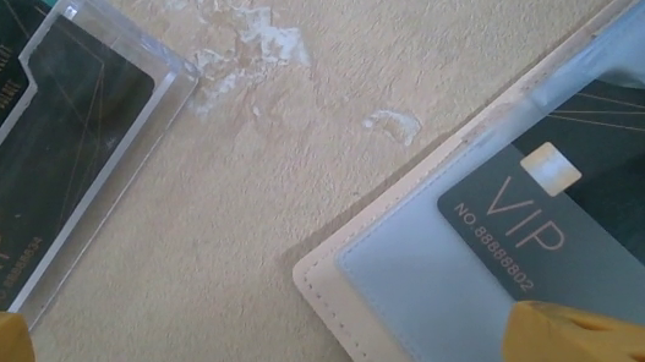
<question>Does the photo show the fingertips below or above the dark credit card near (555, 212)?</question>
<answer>The fingertips appear below the dark credit card near (555, 212) in the photo.</answer>
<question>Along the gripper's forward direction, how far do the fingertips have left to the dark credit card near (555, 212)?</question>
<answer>Something like 2.6 cm.</answer>
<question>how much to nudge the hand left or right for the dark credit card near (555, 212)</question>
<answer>Something like 6.9 cm to the right.</answer>
